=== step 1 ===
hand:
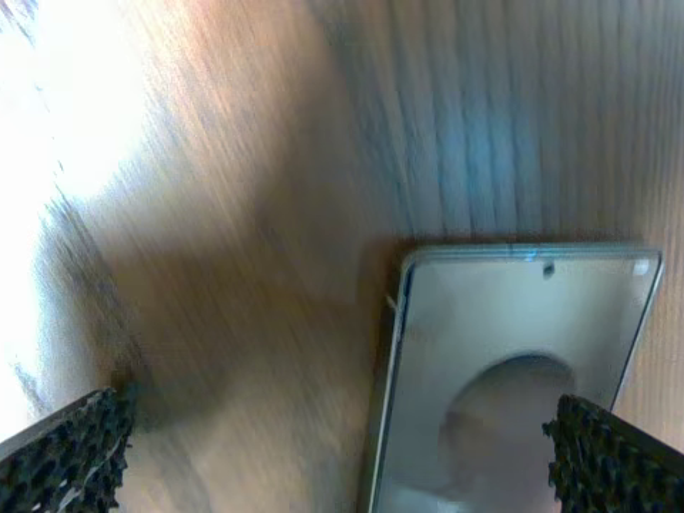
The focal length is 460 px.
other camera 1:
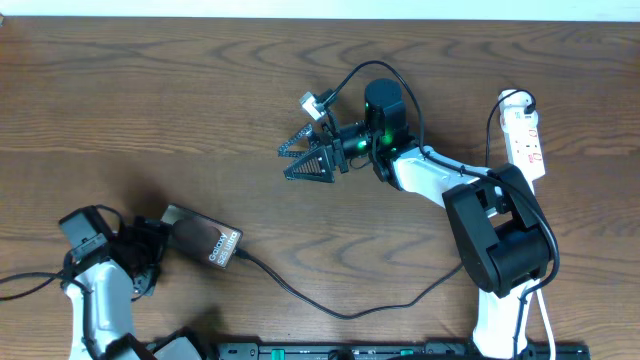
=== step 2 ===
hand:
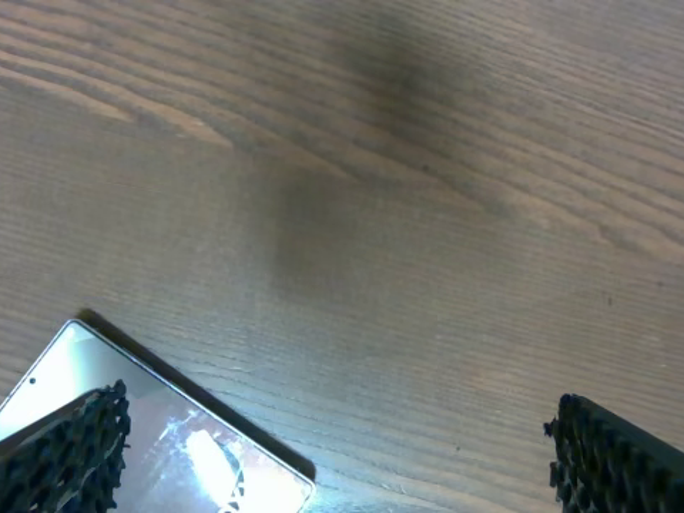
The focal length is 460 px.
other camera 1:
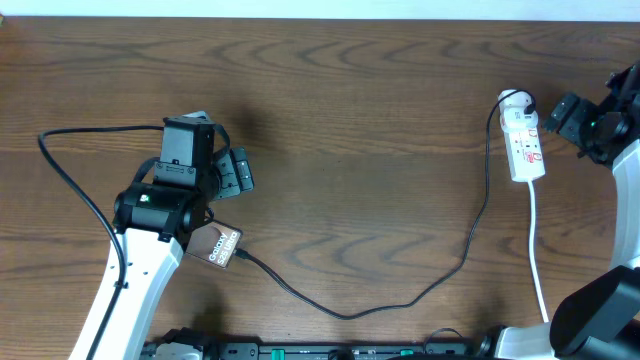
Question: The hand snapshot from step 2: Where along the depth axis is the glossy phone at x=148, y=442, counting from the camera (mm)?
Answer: 247 mm from the camera.

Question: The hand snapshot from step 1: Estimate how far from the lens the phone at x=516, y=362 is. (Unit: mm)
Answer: It's 133 mm away.

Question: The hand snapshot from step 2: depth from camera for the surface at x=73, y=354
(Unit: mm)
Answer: Its depth is about 246 mm.

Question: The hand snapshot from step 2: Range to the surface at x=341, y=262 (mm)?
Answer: Estimated at 278 mm.

